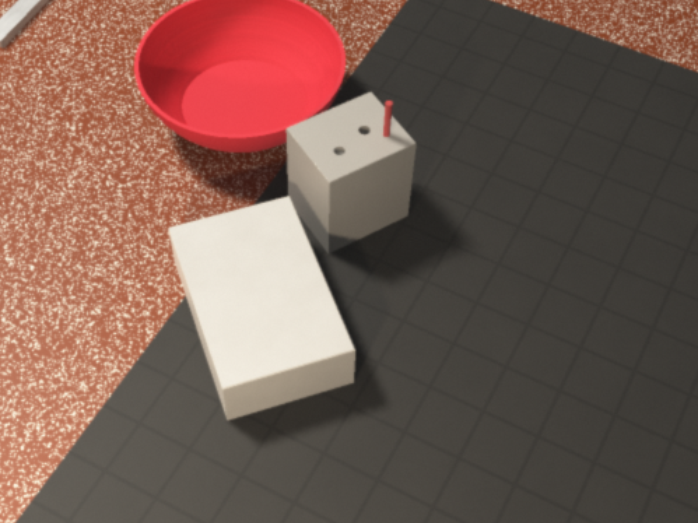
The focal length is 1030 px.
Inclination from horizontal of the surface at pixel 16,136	0°
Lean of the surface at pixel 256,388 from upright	0°
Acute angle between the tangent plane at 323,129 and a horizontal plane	0°
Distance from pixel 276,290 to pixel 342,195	8 cm
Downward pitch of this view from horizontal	53°
